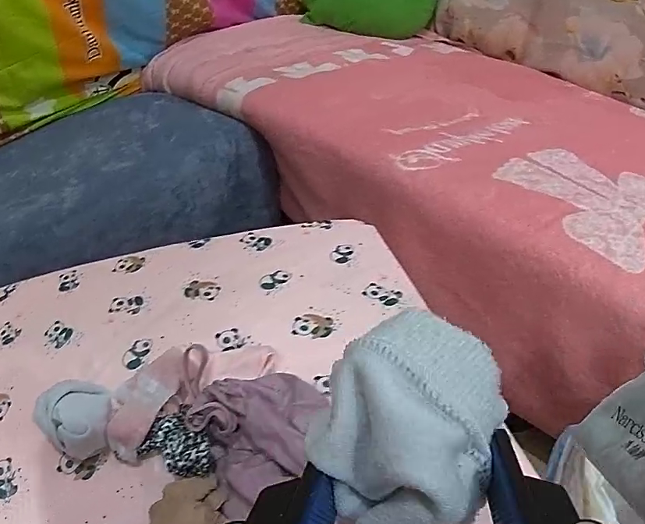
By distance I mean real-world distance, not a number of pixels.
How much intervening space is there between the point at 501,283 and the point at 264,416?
0.32m

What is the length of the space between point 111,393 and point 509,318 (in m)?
0.41

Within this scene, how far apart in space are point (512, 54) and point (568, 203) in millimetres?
745

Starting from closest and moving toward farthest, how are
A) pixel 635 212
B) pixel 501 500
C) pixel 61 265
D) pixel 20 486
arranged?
pixel 501 500, pixel 20 486, pixel 635 212, pixel 61 265

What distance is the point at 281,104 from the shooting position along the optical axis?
2.387 ft

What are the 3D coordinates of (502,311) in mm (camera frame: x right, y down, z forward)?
(199, 53, 504)

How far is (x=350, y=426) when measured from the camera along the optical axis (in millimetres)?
98

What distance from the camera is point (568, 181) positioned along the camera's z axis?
0.55m

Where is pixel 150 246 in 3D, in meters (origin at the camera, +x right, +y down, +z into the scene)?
(-0.264, -0.028, 0.704)

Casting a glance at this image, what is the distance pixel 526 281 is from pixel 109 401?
0.41m

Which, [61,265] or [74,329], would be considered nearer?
[74,329]

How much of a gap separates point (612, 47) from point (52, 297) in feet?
3.58

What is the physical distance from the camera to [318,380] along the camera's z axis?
36.6 cm

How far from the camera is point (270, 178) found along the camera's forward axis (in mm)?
826

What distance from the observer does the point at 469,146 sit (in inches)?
23.79

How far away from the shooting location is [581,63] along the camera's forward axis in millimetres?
911

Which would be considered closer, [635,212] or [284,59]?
[635,212]

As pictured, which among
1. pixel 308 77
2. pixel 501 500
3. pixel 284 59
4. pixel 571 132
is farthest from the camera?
pixel 284 59

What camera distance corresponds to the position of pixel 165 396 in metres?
0.32

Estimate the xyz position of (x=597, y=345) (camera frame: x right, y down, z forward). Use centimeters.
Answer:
(27.5, 8.0, 42.1)

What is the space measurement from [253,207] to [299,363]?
493 mm

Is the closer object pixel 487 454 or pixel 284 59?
pixel 487 454

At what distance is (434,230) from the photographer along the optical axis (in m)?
0.54
